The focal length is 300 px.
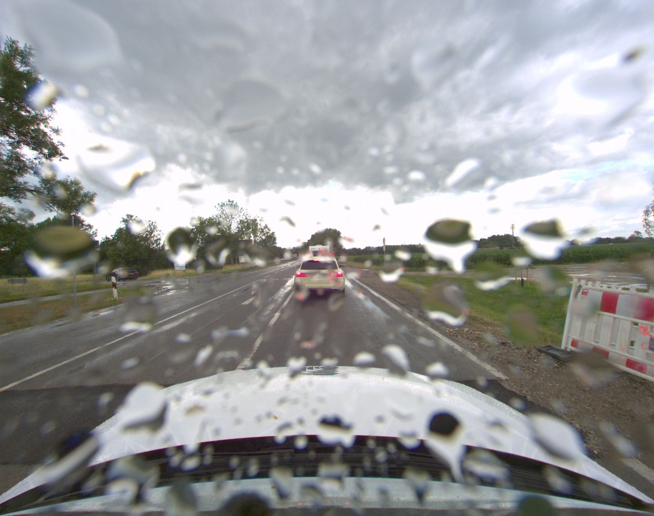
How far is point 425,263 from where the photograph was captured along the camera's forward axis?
3460 cm

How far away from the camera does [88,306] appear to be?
35.2ft

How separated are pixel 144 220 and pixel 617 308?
210ft

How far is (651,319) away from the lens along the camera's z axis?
3.51 meters

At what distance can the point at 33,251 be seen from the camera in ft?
157

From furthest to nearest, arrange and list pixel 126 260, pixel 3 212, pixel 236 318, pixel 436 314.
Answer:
pixel 126 260, pixel 3 212, pixel 436 314, pixel 236 318

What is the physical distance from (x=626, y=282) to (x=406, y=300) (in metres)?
13.8

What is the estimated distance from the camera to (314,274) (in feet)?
33.4

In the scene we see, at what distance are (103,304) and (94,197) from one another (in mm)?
11050

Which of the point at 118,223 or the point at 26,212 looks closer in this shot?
the point at 26,212

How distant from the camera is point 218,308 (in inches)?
339

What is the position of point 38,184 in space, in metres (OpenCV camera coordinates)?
(-14.76, -3.71, 14.39)

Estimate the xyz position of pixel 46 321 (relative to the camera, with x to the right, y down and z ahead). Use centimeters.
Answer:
(-773, 172, 783)

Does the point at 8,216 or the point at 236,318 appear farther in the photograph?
the point at 8,216

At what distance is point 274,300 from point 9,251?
6815 cm

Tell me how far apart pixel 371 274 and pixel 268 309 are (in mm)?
15992

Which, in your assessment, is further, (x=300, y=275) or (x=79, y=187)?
(x=79, y=187)

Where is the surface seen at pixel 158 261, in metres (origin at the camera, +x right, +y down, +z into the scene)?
(-32.33, 0.72, 55.50)

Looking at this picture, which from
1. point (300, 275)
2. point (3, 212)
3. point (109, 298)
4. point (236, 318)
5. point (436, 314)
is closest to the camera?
point (236, 318)

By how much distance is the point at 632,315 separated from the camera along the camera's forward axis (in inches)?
147

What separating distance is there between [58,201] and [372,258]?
46502mm

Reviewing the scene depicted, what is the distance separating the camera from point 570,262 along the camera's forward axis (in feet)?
119

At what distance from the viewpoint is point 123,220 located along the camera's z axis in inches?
1955
